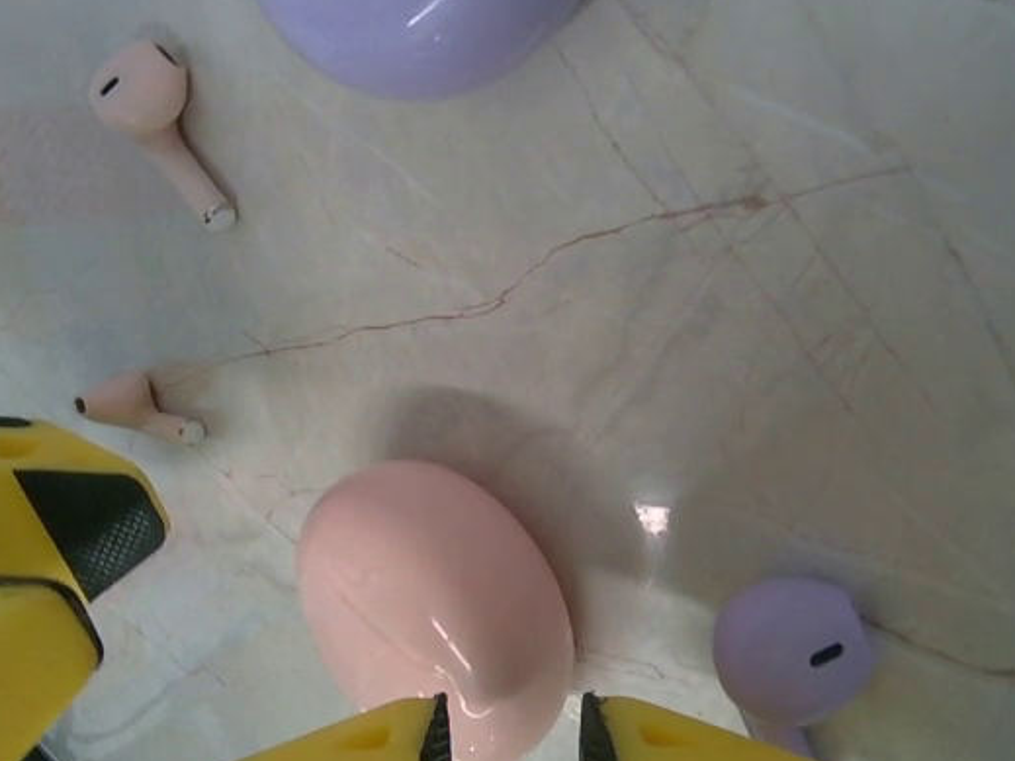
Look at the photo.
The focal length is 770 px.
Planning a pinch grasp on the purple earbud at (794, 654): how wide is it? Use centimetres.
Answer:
1.6 cm
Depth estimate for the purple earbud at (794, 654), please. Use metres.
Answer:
0.080 m
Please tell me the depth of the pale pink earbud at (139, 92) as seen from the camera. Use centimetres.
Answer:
12.5 cm
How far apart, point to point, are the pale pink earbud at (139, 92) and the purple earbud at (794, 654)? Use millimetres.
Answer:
129 mm
